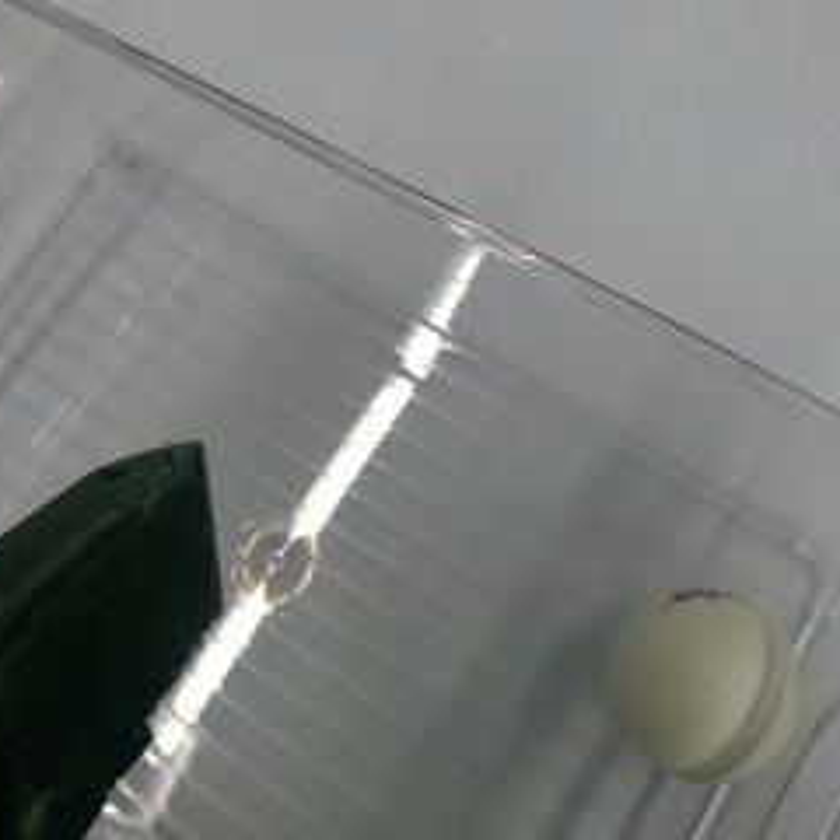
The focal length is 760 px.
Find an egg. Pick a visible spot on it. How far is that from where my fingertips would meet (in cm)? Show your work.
Where the fingertips would meet: at (590, 463), depth ~ 11.2 cm
Egg: at (705, 673), depth ~ 14.8 cm
Forward = object depth - fingertip depth = 14.8 - 11.2 = 3.6 cm
Right of the fingertips ~ 2.6 cm
Down from the fingertips ~ 4.3 cm
Total distance = sqrt(forward**2 + right**2 + down**2) = sqrt(3.6**2 + 2.6**2 + 4.3**2) = 6.2 cm
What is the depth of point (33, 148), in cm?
23.9
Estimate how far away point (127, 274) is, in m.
0.226
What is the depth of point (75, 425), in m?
0.216
